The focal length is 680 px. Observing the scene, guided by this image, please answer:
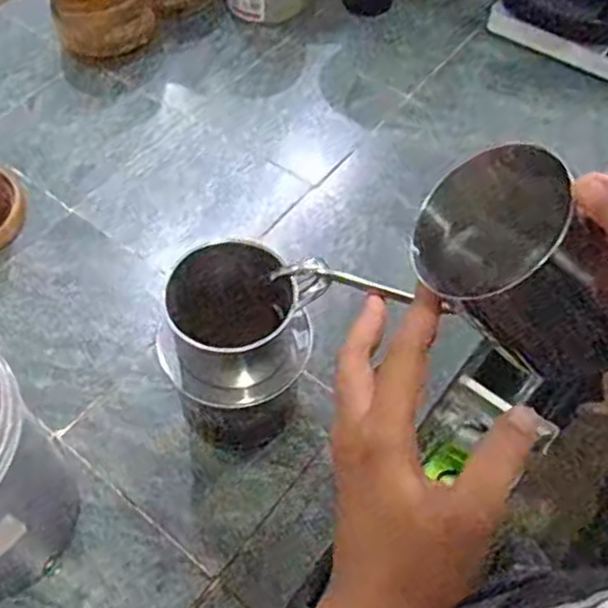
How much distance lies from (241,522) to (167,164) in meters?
0.32

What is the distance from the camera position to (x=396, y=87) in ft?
2.20

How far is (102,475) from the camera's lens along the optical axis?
1.481ft

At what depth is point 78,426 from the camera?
47.0cm

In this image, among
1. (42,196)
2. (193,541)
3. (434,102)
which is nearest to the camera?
(193,541)

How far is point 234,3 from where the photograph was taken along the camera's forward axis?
2.362 feet

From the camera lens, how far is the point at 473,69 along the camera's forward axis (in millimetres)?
686

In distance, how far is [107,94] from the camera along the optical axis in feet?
2.17

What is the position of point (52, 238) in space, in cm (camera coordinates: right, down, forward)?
(-21.3, -5.6, 56.1)

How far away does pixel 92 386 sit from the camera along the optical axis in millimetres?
486

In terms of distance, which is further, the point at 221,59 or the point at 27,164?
the point at 221,59

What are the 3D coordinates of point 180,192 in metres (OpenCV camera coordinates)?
(-0.108, -0.097, 0.588)

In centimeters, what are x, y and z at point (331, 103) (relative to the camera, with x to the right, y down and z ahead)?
(2.5, -19.1, 65.9)

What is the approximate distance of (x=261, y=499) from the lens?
1.476 ft

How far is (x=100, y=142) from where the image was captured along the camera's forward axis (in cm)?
62.2

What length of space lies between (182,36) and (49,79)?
14.4 centimetres

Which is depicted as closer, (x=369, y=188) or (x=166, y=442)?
(x=166, y=442)

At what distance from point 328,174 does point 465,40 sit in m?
0.23

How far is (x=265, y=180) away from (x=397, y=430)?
35.9 centimetres

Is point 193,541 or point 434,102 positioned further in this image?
point 434,102

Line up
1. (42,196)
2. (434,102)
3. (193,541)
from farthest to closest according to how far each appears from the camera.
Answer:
(434,102) → (42,196) → (193,541)

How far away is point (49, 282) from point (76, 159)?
135 millimetres

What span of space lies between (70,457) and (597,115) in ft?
1.79
